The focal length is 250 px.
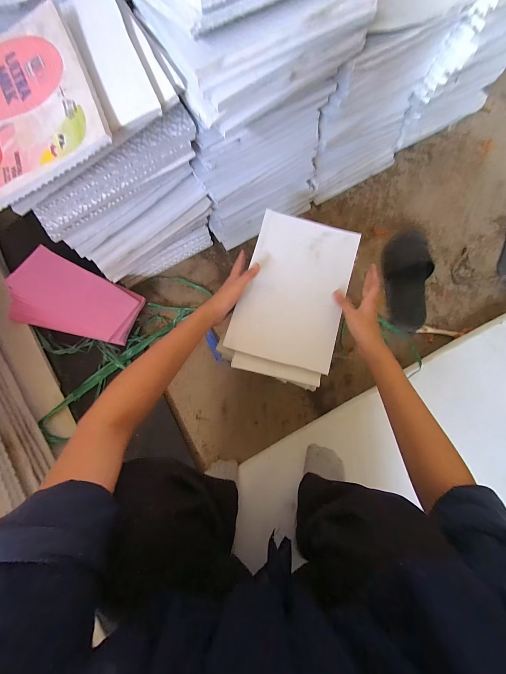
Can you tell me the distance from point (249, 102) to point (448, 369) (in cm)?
66.4

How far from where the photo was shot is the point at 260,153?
1.654 ft

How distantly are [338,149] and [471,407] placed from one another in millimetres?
685

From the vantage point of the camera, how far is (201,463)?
1.954 feet

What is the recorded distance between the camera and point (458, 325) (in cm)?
65.6

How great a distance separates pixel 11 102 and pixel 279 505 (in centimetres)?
79.0

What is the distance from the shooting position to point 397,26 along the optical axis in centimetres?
40.6

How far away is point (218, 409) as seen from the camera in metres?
0.631

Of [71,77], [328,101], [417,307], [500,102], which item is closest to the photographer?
[71,77]

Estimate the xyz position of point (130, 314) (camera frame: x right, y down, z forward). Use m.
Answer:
(-0.288, -0.052, 0.592)

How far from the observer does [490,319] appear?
646 millimetres

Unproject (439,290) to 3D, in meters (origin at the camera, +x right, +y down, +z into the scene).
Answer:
(0.500, -0.126, 0.676)

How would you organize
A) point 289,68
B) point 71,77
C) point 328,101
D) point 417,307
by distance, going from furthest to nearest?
point 417,307 → point 328,101 → point 289,68 → point 71,77

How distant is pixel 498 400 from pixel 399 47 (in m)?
0.728

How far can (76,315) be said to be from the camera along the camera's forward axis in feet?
1.959

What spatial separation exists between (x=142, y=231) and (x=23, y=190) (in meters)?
0.207

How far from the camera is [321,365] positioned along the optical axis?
0.424 m

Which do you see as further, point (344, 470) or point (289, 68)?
point (344, 470)

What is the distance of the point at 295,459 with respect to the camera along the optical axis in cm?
57.1

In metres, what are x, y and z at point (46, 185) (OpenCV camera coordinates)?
(-0.259, -0.191, 0.315)

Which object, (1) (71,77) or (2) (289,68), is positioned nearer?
(1) (71,77)

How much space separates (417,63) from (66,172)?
69.9cm

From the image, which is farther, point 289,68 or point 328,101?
point 328,101
